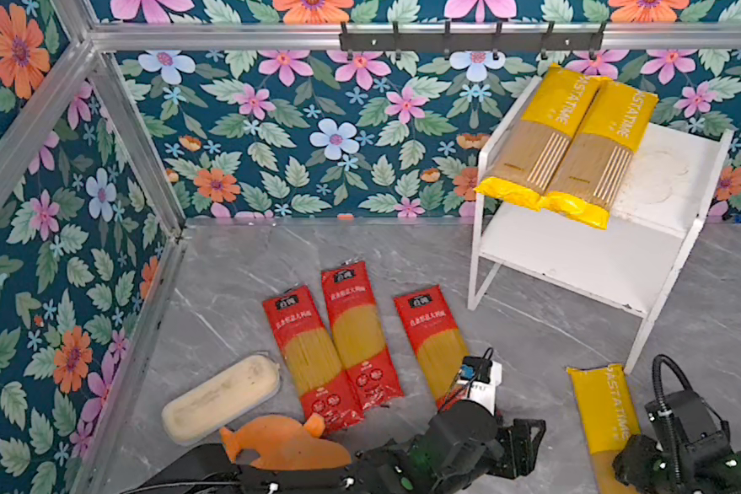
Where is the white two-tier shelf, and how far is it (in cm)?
(656, 223), 77.5 cm
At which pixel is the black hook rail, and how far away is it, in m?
(447, 42), 0.927 m
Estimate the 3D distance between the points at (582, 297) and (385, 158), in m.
0.47
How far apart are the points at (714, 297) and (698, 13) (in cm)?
48.4
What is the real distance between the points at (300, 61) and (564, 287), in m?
0.56
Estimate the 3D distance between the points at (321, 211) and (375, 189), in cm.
12.8
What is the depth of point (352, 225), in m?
1.24
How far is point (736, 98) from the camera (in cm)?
104.9
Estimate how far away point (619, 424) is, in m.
0.93
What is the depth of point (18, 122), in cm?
80.6
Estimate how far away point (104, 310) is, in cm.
104.2
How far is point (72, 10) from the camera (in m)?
0.91
